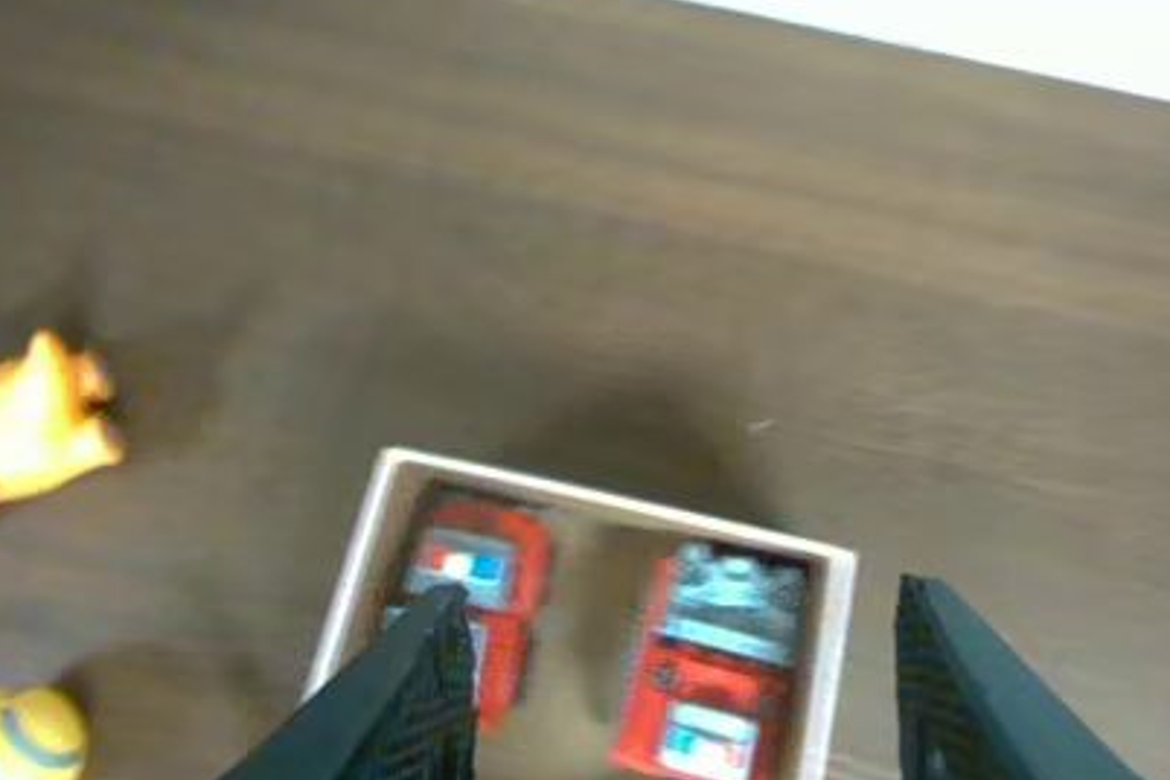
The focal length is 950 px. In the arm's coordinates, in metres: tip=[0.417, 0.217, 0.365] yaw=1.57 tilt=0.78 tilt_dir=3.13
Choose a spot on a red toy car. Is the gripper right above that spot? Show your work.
Red toy car: at (714, 667)
Going straight down, the gripper lands at: (647, 634)
Gap right in the picture ≈ 0.027 m
Gap up in the picture ≈ -0.013 m
Picture right, in the arm's axes = (cos(yaw), sin(yaw)) = (cos(1.57), sin(1.57)) = (0.001, 1.000)
Picture up, in the arm's axes = (-sin(yaw), cos(yaw)) = (-1.000, 0.001)
Move = gap right · picture right + gap up · picture up = 0.027 · (0.001, 1.000) + (-0.013) · (-1.000, 0.001) = (0.013, 0.027) m
New position = tip + move = (0.417, 0.217) + (0.013, 0.027) = (0.430, 0.244) m
Length of the move = √(0.013² + 0.027²) = 0.030 m
Lined up (within 0.02 m)? 0.030 ≥ 0.02, so no
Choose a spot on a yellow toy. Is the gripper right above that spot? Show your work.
Yellow toy: at (4, 755)
Going straight down, the gripper lands at: (647, 634)
Gap right in the picture ≈ -0.262 m
Gap up in the picture ≈ -0.051 m
Picture right, in the arm's axes = (cos(yaw), sin(yaw)) = (cos(1.57), sin(1.57)) = (0.001, 1.000)
Picture up, in the arm's axes = (-sin(yaw), cos(yaw)) = (-1.000, 0.001)
Move = gap right · picture right + gap up · picture up = -0.262 · (0.001, 1.000) + (-0.051) · (-1.000, 0.001) = (0.051, -0.262) m
New position = tip + move = (0.417, 0.217) + (0.051, -0.262) = (0.468, -0.045) m
Length of the move = √(0.051² + (-0.262)²) = 0.267 m
Lined up (within 0.02 m)? 0.267 ≥ 0.02, so no
